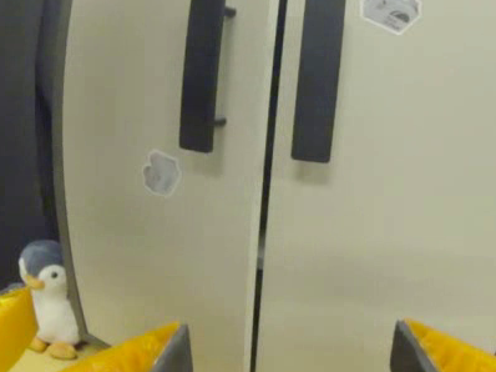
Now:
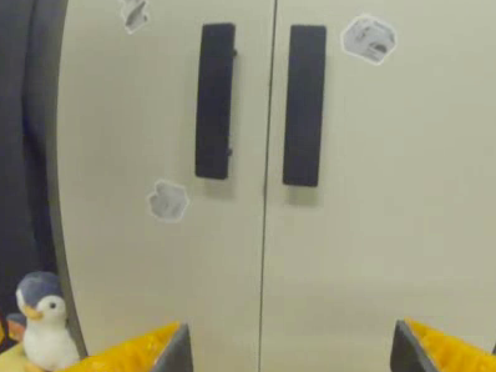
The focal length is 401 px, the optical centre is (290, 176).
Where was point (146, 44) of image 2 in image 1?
[149, 6]
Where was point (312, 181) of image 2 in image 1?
[323, 157]
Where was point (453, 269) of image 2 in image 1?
[466, 256]
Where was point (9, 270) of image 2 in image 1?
[14, 238]
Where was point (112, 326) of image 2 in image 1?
[111, 301]
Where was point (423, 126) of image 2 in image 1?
[443, 102]
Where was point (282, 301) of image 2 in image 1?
[284, 281]
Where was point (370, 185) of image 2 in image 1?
[384, 162]
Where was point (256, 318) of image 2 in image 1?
[256, 298]
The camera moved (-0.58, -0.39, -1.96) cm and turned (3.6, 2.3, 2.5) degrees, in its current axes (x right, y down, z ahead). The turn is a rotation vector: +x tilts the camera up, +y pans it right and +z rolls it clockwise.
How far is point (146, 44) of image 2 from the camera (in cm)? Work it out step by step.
Match in image 1: (149, 6)
Lens distortion: too large to triangulate
Estimated depth ≈ 32.8 cm
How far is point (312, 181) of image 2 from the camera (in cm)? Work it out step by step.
Match in image 1: (323, 157)
Lens distortion: small
With the camera's turn undone = (323, 157) rotated by (-3.6, -2.3, -2.5) degrees = (307, 181)
Disparity in x = 307 − 312 = -5 px, too small to triangulate
Estimated depth ≈ 29.1 cm
